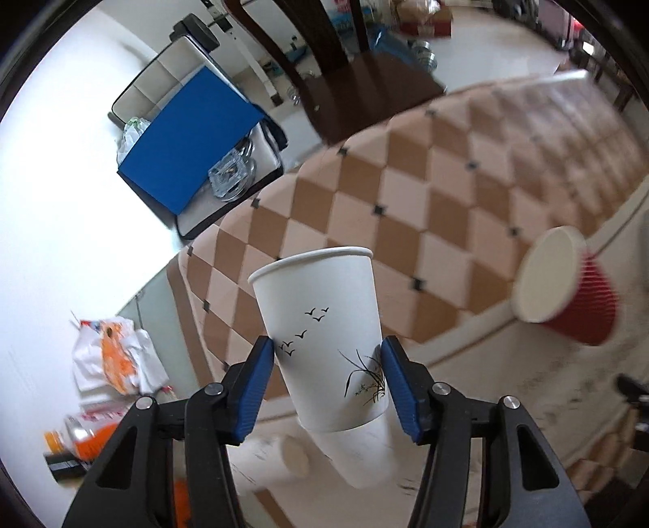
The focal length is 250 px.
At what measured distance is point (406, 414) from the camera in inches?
2.94

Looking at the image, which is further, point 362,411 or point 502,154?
point 502,154

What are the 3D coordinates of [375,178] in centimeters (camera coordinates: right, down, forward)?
(5.2, -10.3, 25.2)

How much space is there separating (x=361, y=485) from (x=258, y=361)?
0.603ft

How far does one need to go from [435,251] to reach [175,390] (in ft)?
1.347

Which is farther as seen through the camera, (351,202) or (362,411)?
(351,202)

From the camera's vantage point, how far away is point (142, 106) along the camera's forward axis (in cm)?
56.8

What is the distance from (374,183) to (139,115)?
95.6 cm

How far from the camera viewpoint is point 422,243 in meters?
0.230

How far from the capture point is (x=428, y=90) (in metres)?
0.575

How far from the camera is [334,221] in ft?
0.852

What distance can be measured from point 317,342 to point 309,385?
2.2cm

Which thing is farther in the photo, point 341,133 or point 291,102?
point 291,102

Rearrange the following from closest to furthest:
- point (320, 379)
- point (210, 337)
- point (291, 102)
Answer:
point (320, 379)
point (210, 337)
point (291, 102)

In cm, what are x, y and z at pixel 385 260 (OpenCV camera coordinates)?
(5.8, -1.3, 24.0)

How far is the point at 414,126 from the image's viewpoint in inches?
9.56

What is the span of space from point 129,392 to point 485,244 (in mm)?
572

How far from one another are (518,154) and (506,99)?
3.95 inches

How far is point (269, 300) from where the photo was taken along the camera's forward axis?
0.358ft

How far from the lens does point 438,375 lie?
209mm

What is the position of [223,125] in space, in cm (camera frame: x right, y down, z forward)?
(-33.3, -48.4, 65.8)

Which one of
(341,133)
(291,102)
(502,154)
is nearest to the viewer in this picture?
(502,154)

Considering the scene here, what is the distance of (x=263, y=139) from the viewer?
2.333 feet
